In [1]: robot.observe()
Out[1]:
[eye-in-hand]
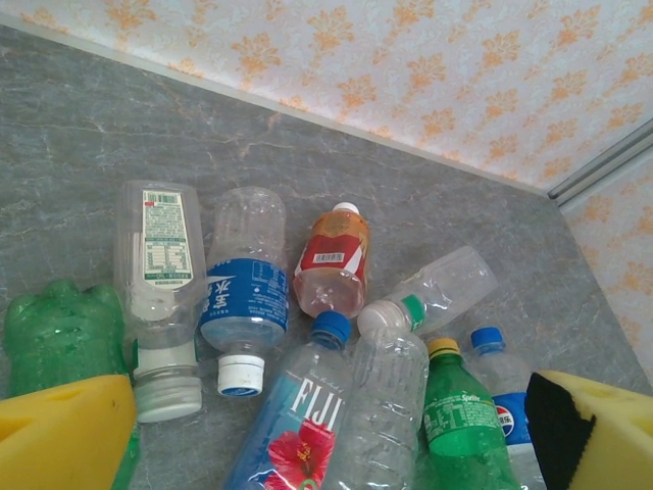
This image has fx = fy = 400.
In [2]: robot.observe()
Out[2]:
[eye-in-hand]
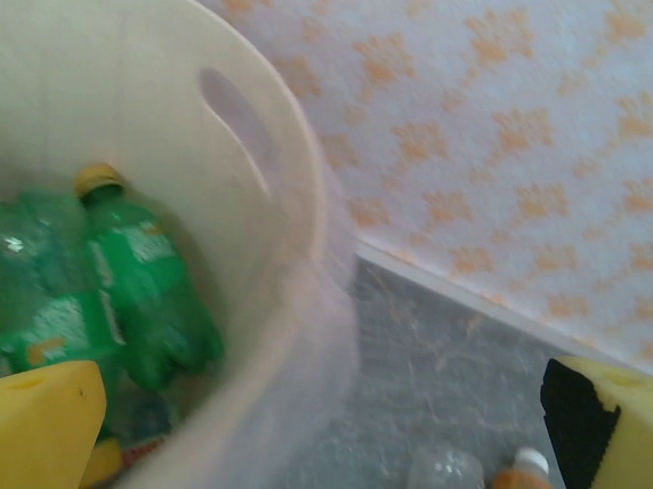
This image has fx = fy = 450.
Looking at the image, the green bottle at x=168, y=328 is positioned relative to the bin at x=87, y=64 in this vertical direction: down.
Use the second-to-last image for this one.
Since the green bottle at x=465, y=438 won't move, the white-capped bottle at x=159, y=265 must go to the right in the image to meet it.
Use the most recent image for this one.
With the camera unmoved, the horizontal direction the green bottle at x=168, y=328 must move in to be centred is right.
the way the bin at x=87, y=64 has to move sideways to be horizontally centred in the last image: right.
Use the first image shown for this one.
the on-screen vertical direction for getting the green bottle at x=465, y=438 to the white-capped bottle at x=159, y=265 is up
